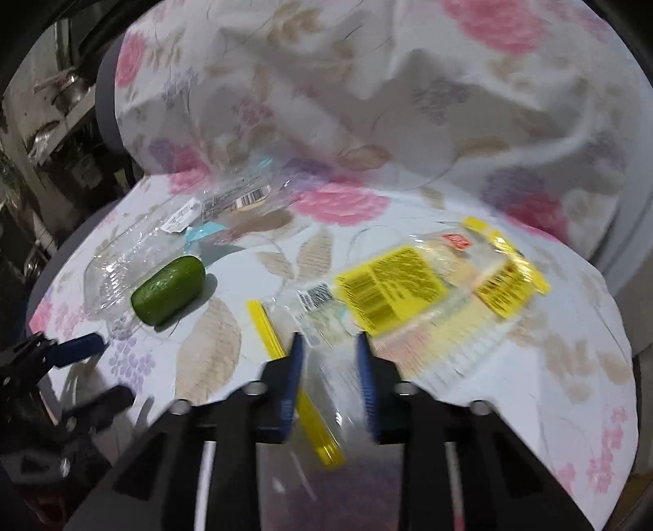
At what distance from the camera does point (240, 158) appear in cm?
28.5 centimetres
Say which is nearer to the lens: point (149, 400) or point (193, 95).
point (149, 400)
Tell me the distance between point (367, 110) and point (353, 207). In cm, please.
10.5 centimetres
